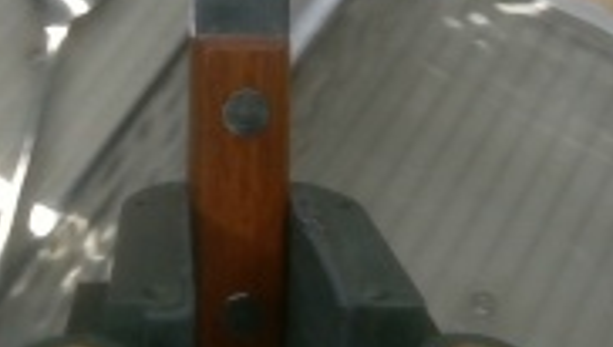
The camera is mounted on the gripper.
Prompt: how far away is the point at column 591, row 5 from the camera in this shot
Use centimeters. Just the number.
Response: 30.5

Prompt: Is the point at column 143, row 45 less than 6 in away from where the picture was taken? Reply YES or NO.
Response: NO

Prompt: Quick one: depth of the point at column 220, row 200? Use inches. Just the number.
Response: 3.4

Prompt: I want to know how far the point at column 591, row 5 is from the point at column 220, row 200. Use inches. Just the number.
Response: 10.1

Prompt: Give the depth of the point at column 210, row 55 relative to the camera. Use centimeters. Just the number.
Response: 8.4

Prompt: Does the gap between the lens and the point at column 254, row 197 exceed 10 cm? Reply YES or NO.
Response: NO

